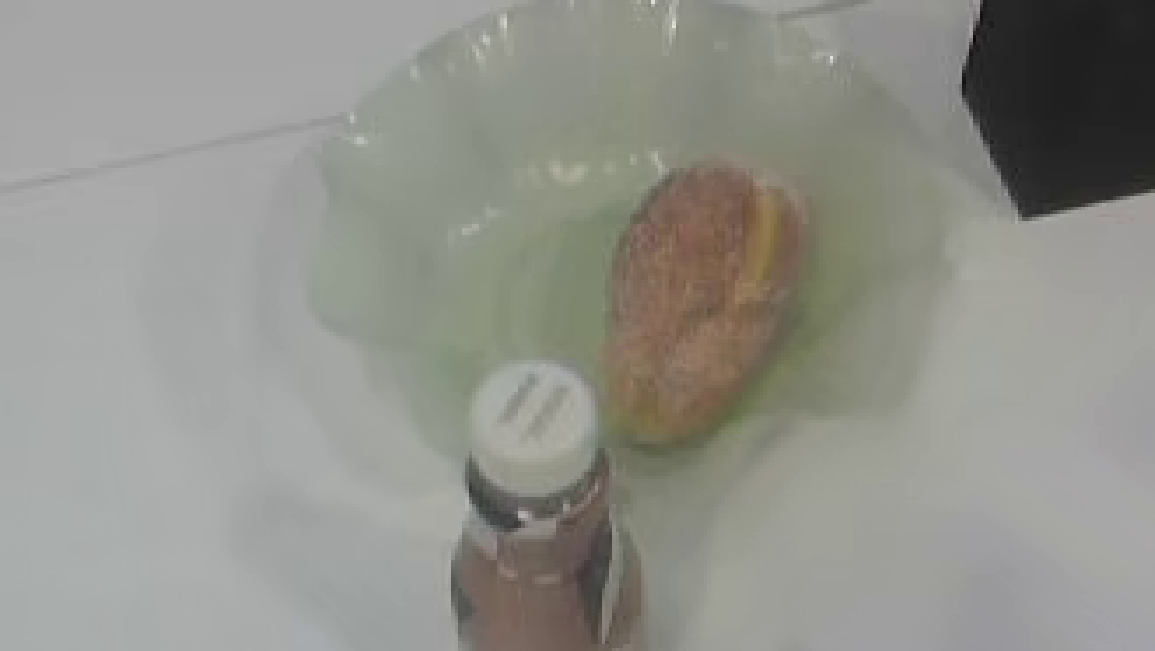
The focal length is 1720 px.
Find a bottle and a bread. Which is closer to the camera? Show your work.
Bottle: pixel (544, 561), depth ~ 45.5 cm
Bread: pixel (708, 257), depth ~ 57.2 cm
Comparison: 45.5 < 57.2
Closer to the camera: bottle
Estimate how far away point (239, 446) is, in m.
0.62
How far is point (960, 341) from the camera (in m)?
0.62
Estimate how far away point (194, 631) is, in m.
0.59
